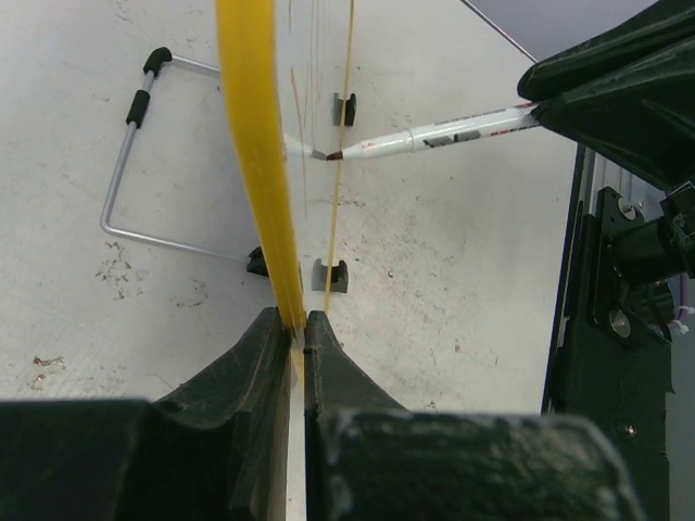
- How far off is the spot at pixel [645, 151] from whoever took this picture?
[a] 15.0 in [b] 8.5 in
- [b]
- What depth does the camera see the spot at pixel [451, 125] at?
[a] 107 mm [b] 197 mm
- [b]
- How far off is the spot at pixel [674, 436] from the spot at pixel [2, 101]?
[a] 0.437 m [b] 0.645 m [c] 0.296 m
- [b]
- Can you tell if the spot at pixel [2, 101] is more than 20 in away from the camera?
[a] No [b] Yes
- [a]
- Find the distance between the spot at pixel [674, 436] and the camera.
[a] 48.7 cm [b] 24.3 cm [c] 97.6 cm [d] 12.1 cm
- [a]
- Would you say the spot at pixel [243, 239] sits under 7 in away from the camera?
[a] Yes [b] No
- [b]
